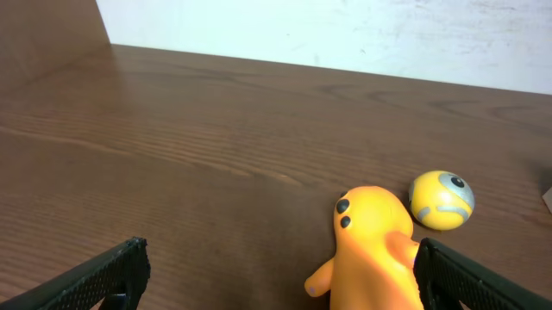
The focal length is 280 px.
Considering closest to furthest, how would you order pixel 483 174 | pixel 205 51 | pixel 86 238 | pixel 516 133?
pixel 86 238, pixel 483 174, pixel 516 133, pixel 205 51

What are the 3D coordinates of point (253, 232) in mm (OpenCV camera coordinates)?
(-25, 76, 276)

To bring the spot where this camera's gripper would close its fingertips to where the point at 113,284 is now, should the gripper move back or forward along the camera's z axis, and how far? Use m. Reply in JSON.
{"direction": "back", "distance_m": 0.017}

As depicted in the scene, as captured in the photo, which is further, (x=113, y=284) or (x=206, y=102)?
(x=206, y=102)

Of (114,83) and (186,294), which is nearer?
(186,294)

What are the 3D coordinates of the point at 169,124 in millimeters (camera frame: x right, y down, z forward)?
(-162, -46, 416)

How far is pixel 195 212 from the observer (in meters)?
0.29

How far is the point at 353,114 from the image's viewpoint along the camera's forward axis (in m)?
0.45

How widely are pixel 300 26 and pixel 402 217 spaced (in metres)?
0.45

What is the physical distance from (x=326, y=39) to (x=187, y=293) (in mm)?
506

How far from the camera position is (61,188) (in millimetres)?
312

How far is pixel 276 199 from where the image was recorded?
311mm

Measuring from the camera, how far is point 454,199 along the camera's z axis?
25.1 centimetres

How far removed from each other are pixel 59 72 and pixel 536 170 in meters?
0.81

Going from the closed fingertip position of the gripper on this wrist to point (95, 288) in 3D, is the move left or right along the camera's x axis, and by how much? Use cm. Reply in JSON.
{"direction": "left", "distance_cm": 4.6}

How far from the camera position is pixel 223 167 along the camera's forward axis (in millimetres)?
347

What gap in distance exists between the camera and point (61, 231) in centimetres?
27.0

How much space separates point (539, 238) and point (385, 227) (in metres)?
0.20

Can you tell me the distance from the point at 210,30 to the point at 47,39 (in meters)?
0.31

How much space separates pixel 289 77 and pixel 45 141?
402mm

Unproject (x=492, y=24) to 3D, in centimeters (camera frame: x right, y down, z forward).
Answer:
(37.1, -22.7, 48.0)

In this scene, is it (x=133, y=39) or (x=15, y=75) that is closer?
(x=15, y=75)

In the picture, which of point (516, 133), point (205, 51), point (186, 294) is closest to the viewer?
point (186, 294)

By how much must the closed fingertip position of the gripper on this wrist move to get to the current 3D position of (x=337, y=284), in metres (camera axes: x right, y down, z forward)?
(0.045, 0.062, 0.112)

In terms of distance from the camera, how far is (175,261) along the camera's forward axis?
0.822 feet

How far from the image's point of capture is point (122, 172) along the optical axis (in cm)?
33.5

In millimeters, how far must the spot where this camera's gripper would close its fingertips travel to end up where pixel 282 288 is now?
160
